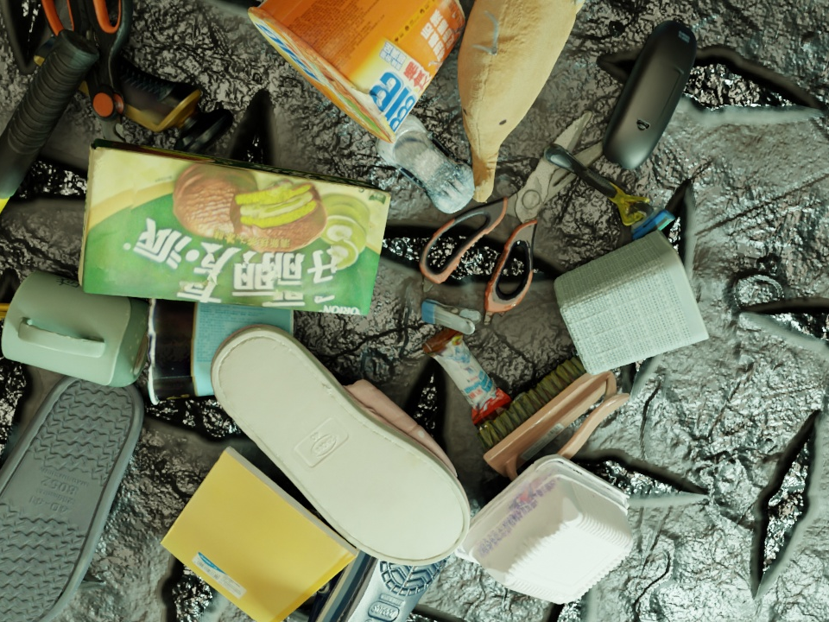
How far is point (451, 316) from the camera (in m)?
0.738
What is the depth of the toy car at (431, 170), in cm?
71.2
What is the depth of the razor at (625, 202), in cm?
72.6
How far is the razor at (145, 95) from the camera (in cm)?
67.4
